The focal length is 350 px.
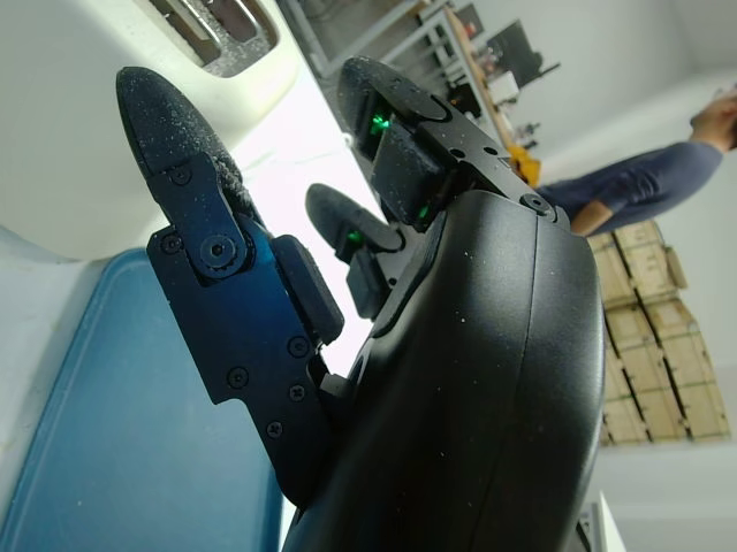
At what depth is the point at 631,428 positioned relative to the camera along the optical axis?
307.9 cm

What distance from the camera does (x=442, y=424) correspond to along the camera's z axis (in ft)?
0.173

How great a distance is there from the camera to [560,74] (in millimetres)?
3193

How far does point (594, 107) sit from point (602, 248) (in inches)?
51.45

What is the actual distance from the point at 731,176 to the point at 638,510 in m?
3.013

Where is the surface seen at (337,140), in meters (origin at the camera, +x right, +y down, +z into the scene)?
(-0.028, -0.204, 0.545)

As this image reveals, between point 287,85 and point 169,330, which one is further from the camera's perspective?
point 169,330

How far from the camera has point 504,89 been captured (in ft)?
9.515

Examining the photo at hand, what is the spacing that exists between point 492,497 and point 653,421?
4134mm

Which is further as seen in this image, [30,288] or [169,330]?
[169,330]

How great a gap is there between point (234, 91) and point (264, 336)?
0.380ft

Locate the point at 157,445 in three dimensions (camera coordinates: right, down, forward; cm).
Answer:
(-12.3, 10.9, 21.4)

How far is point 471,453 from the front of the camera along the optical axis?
0.051 metres

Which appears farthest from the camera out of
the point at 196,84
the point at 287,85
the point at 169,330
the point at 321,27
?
the point at 321,27

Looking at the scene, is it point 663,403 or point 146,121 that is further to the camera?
point 663,403

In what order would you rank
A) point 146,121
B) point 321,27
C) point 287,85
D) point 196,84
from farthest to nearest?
point 321,27 → point 287,85 → point 196,84 → point 146,121

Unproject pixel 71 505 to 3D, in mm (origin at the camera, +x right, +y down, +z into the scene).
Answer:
(-145, 121, 171)

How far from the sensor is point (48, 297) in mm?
192

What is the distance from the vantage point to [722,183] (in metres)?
2.669

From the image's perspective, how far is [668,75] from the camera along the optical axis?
9.323 ft

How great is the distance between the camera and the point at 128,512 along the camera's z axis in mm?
190

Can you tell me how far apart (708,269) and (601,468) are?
2.002 meters

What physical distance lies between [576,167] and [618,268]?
99.5cm
